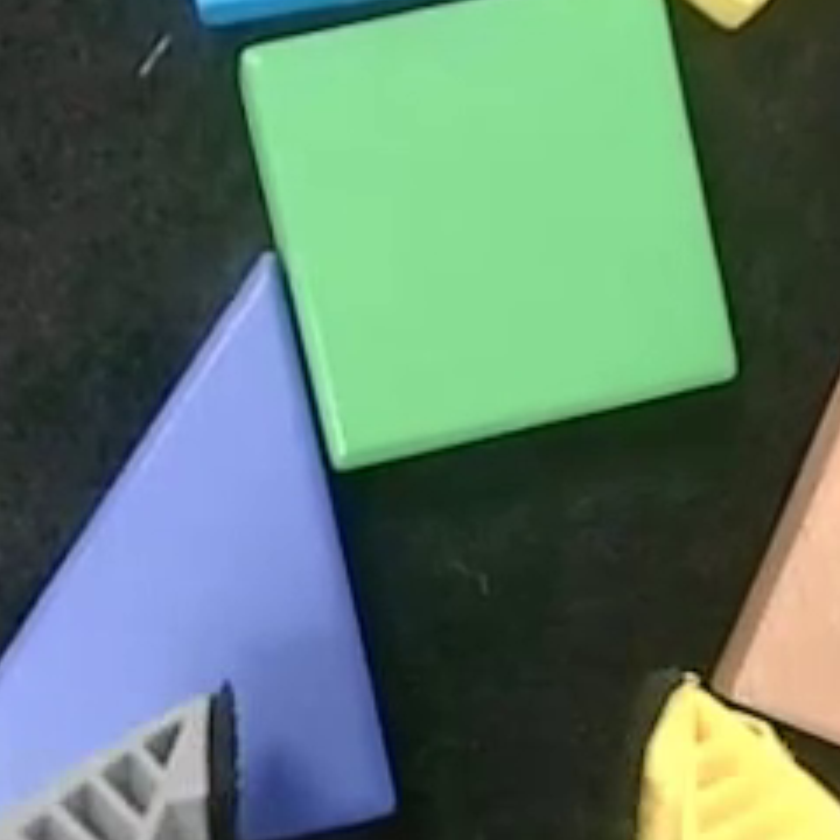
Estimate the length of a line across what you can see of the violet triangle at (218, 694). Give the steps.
True size ~ 3.4 cm
Edges: (48, 585), (395, 809)
Size in pixels = sqrt((395 - 48)**2 + (809 - 585)**2) = 413 px
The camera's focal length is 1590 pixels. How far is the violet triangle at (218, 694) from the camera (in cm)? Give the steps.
Depth = focal length * true size / size in pixels = 1590 * 3.4 / 413 = 13.1 cm
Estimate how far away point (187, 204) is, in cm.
14.0
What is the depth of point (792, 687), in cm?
13.4
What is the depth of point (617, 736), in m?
0.142
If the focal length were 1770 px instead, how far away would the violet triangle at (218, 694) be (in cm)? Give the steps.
Depth = focal length * true size / size in pixels = 1770 * 3.4 / 413 = 14.6 cm
